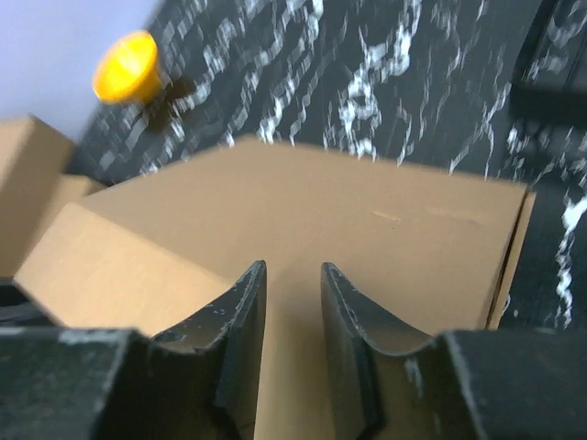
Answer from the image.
The distance from the camera to pixel [40, 124] is 0.465 m.
Pixel [19, 30] and pixel [274, 295] differ in depth, and the closer of them is pixel [274, 295].
From the lens, pixel [17, 358] is about 0.033 m away.
Pixel [556, 274] sits 0.264 m from the camera.
In this image, the depth of pixel [111, 381] is roughly 0.032 m.
Along the camera's viewing axis, pixel [405, 119] is 0.366 m out.
